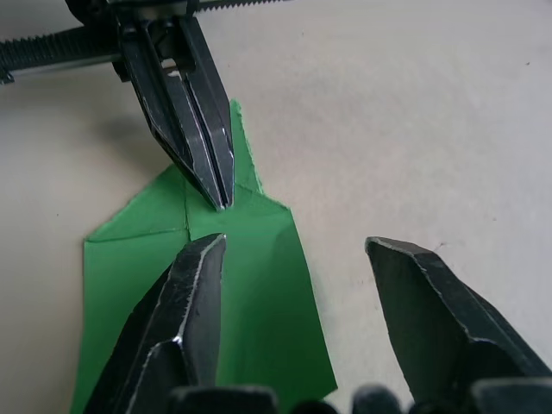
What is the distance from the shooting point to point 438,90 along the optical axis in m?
0.18

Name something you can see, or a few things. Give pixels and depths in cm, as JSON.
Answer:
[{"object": "paper", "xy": [259, 319], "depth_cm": 11.1}]

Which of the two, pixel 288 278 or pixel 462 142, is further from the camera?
pixel 462 142

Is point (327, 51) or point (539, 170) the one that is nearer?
point (539, 170)

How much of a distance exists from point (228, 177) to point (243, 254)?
0.03 m

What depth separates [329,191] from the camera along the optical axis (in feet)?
0.46

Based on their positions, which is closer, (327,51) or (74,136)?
(74,136)

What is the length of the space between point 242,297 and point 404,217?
7.1 centimetres

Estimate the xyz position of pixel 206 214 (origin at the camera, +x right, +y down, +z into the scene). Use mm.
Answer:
(-28, 4, 133)

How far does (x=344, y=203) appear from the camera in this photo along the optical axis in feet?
0.46

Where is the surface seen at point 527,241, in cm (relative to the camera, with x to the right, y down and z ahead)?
(9.8, 1.4, 13.1)

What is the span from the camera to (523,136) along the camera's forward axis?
16.3 cm

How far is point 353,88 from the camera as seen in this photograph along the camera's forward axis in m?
0.18

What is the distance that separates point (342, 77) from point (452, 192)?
0.281ft

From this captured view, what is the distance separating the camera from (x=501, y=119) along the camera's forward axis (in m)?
0.17

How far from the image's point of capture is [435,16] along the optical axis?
0.734 ft

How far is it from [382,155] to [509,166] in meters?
0.06

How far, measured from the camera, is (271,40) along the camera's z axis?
201 millimetres
